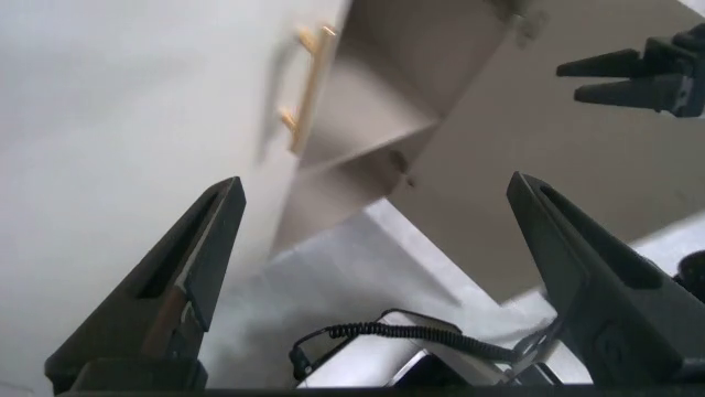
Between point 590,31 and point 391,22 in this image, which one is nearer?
point 590,31

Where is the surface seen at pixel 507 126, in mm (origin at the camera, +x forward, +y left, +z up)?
(702, -305, 153)

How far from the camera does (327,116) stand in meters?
0.679

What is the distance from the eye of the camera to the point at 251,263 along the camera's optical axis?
870 millimetres

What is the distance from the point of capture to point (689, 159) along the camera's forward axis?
53.0cm

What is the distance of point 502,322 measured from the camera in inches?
42.25

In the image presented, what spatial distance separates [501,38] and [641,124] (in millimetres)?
263

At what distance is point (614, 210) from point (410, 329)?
0.428 metres

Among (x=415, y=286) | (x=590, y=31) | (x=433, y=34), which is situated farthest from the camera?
(x=415, y=286)

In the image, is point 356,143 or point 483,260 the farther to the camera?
point 483,260

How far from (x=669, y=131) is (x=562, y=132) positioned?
0.481 ft

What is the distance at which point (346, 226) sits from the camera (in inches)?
41.44

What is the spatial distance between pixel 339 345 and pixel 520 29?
629 mm

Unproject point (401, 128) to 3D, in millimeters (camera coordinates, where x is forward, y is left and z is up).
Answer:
(730, -101, 154)

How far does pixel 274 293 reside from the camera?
886 millimetres

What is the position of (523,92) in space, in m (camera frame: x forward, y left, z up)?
(0.650, -0.314, 0.204)

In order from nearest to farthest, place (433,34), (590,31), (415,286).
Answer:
(590,31) < (433,34) < (415,286)

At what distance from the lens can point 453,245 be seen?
38.32 inches

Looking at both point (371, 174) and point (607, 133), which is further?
point (371, 174)

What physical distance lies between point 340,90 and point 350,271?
1.614 ft

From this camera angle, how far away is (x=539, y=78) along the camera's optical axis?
2.034 feet

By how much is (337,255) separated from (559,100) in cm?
63.7

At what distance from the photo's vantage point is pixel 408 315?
0.711 metres
